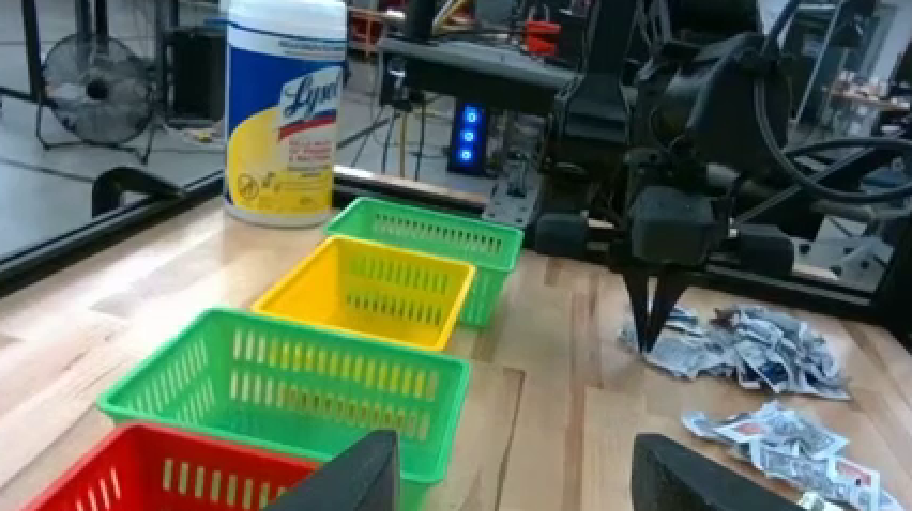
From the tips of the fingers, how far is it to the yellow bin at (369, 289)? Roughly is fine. approximately 39 centimetres
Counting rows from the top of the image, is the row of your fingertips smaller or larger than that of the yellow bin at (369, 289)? larger
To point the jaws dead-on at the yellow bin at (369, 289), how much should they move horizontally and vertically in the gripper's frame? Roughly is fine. left 7 centimetres / down 8 centimetres
